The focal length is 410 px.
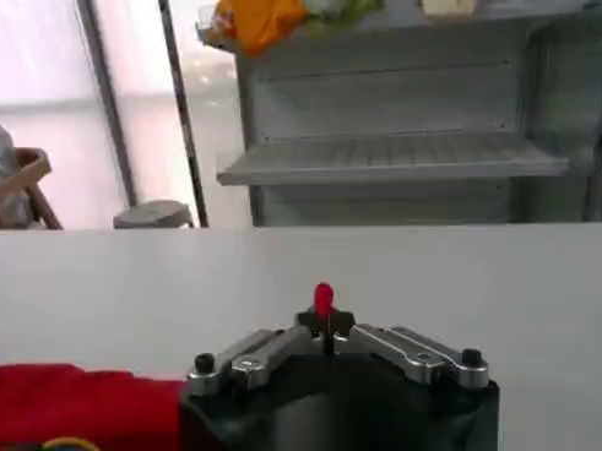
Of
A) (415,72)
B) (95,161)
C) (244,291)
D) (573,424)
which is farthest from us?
(95,161)

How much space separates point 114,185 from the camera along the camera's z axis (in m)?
1.952

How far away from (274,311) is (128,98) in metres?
1.675

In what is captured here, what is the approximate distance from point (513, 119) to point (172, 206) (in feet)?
4.297

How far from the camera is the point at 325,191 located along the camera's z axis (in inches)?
57.59

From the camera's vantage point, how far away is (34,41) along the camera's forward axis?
1769mm

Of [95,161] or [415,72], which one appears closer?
[415,72]

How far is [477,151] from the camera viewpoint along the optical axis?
1.111 metres

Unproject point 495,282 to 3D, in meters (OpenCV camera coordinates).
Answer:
(0.191, 0.056, 0.388)

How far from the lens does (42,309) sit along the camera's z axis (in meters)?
0.424

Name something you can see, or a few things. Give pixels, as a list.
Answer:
- red nub (323,298)

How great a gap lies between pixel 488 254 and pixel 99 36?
1.802 metres

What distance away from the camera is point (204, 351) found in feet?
1.099

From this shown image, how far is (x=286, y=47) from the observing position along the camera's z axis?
52.30 inches

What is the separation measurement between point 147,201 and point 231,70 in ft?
2.461

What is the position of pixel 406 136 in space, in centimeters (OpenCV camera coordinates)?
(34.9, -29.2, 133.3)

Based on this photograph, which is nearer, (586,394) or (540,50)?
(586,394)

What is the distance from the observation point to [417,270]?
426 millimetres
